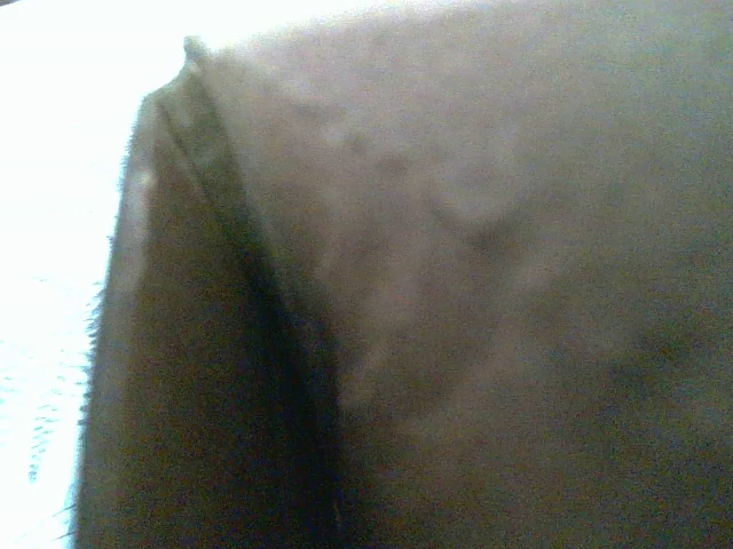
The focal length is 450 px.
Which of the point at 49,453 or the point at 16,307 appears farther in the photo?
the point at 16,307

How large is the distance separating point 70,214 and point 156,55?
130 millimetres

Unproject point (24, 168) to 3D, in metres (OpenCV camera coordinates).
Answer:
(-0.188, -0.058, 0.240)

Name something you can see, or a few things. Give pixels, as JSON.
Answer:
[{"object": "cardboard", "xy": [481, 275]}]

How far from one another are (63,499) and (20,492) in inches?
0.65

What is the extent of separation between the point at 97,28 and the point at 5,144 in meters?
0.115

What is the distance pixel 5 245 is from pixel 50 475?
120 mm

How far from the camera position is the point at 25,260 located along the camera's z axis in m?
0.208

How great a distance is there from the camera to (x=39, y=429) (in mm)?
167

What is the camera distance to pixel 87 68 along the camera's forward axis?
28.4cm

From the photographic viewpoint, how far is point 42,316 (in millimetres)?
192

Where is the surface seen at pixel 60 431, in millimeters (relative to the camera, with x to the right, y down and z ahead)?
(-116, 59, 166)

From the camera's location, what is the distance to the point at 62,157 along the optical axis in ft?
0.797

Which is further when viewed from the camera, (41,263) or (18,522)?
(41,263)

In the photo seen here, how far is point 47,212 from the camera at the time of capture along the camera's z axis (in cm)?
22.3

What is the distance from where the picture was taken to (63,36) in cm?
30.6

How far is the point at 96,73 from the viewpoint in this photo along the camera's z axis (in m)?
0.280

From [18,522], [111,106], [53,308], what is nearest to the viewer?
[18,522]
